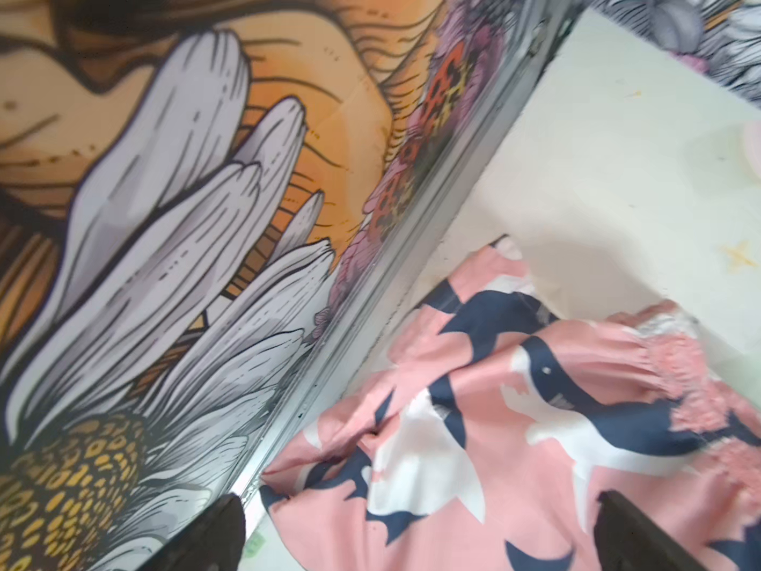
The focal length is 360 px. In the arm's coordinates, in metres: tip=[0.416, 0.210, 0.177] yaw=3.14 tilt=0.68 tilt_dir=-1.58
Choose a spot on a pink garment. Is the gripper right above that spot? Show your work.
Pink garment: at (430, 497)
Spot straight below the gripper: (418, 459)
Error right in the picture ≈ 0.006 m
Error up in the picture ≈ -0.016 m
Picture right, in the arm's axes = (cos(yaw), sin(yaw)) = (cos(3.14), sin(3.14)) = (-1.000, 0.002)
Picture up, in the arm's axes = (-sin(yaw), cos(yaw)) = (-0.002, -1.000)
Move = error right × picture right + error up × picture up = 0.006 × (-1.000, 0.002) + (-0.016) × (-0.002, -1.000) = (-0.006, 0.016) m
New position = tip + move = (0.416, 0.210) + (-0.006, 0.016) = (0.410, 0.226) m
Distance to move = √((-0.006)² + 0.016²) = 0.017 m
Lined up (within 0.02 m)? 0.017 < 0.02, so yes
